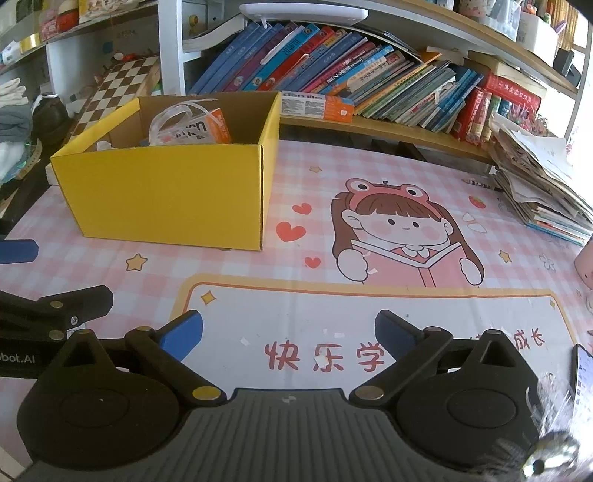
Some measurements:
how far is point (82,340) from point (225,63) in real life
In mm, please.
Around 593mm, point to point.
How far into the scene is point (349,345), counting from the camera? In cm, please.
It's roughly 22.4cm from the lens.
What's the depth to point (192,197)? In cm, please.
Roughly 24.5cm from the viewpoint.
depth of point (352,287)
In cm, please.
That's 26.9cm.
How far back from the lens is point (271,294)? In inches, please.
Depth: 10.1in.
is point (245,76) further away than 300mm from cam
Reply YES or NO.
YES
